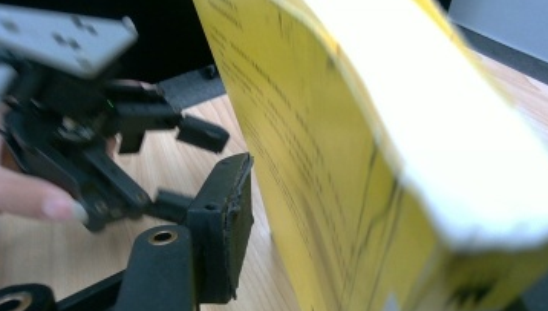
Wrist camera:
I need to know which is nearer the camera, the surface at (109, 135) or the surface at (159, 140). -> the surface at (109, 135)
Under 500 mm from the camera, the surface at (542, 91)? -> yes
quick q: the surface at (164, 37) under 700 mm from the cam? -> no
which one is more distant the surface at (467, 13) or the surface at (19, 195) -> the surface at (467, 13)
Less than 2000 mm from the camera: is that where the surface at (495, 26) is? -> yes
